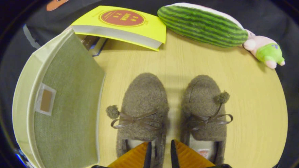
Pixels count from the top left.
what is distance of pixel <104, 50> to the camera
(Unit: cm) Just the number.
32.1
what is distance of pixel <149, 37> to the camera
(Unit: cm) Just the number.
26.1
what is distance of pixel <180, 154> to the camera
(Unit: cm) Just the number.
9.0
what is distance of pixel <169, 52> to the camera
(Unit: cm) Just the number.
29.0
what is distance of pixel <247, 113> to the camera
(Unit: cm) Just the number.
18.5
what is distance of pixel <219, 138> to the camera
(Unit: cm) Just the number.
11.2
